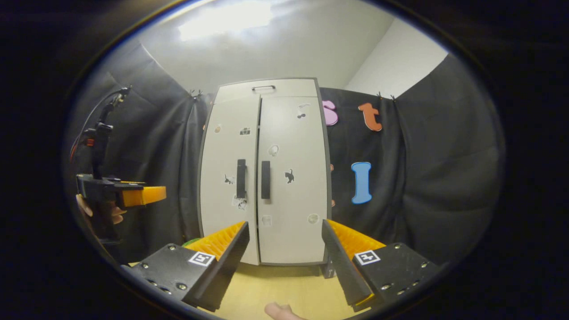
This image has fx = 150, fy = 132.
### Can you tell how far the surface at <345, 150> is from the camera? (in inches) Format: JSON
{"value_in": 34.9}

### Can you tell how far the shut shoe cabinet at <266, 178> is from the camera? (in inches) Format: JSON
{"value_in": 19.4}

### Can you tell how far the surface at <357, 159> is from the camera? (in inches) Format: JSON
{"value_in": 34.4}

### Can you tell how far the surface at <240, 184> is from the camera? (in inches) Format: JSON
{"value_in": 18.6}

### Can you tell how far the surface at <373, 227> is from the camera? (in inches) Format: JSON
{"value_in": 31.0}

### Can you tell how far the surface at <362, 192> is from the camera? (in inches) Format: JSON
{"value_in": 33.0}

